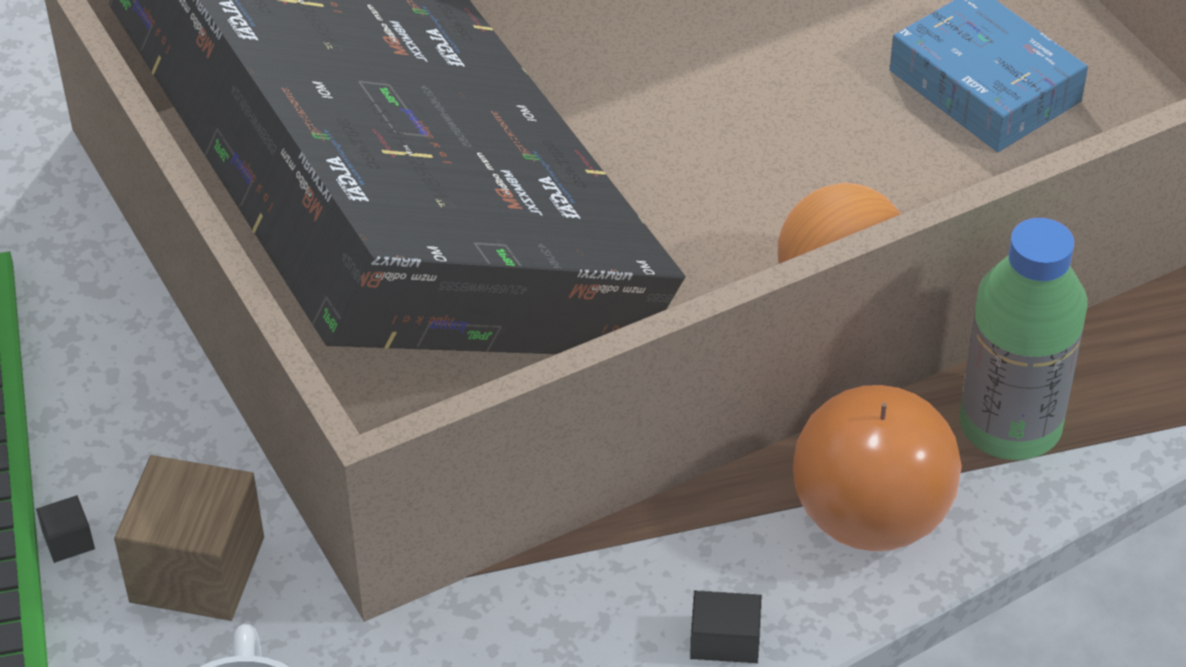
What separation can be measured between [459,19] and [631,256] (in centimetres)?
21.4

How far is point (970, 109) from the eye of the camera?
4.833 feet

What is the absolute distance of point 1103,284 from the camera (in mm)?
1386

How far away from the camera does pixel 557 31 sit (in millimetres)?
1546

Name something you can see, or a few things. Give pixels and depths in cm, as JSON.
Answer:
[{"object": "box", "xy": [988, 69], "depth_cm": 147.7}]

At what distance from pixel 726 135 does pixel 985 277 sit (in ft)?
0.83

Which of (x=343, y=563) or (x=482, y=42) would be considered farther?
(x=482, y=42)

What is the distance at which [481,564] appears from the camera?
4.183ft

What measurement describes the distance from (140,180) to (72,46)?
9.3 cm

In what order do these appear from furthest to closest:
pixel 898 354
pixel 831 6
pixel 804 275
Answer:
pixel 831 6
pixel 898 354
pixel 804 275

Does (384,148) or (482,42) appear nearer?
(384,148)

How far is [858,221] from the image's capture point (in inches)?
52.78

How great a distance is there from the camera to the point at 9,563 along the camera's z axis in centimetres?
126.3

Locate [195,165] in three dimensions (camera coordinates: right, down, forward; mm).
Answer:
(-227, -96, 1471)

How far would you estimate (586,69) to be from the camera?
1523mm

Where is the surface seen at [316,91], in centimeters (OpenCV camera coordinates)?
(-14.2, -12.4, 131.8)

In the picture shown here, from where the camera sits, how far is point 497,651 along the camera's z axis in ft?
4.09

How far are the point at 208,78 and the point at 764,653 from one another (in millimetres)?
410
